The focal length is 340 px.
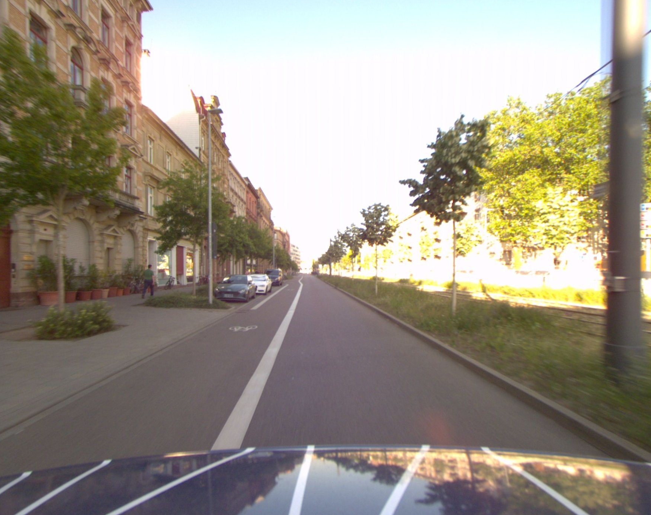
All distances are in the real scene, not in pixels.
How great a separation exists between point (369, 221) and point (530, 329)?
11388mm

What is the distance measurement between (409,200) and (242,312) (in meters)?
8.97

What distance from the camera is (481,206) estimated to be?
50545 millimetres

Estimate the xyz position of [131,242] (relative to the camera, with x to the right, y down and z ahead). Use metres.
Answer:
(-12.35, -0.93, 20.96)

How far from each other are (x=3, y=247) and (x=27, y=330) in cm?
568

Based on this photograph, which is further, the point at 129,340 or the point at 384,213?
the point at 384,213

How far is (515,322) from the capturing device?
8186 mm

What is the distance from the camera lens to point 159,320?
11.2m

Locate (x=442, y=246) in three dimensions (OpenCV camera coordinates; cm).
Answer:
(2163, -184, 6495)

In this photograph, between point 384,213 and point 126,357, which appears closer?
point 126,357

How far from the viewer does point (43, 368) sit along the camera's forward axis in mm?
5637

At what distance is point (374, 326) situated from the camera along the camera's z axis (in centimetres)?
1024

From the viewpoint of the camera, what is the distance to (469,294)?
24.3 meters

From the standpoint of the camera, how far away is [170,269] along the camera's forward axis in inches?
1067

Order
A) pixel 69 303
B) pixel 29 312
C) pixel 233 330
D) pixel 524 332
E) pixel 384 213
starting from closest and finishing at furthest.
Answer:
1. pixel 524 332
2. pixel 233 330
3. pixel 29 312
4. pixel 69 303
5. pixel 384 213

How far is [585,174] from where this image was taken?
40.8 m

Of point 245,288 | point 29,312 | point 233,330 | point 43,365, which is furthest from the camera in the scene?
point 245,288

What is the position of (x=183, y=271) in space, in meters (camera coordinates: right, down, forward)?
(-12.63, 1.24, 29.33)

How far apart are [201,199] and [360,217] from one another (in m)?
8.53

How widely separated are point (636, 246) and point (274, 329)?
8.21m

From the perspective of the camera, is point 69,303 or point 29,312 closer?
point 29,312

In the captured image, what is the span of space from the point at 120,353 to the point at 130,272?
1394 centimetres

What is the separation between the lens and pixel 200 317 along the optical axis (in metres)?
12.4
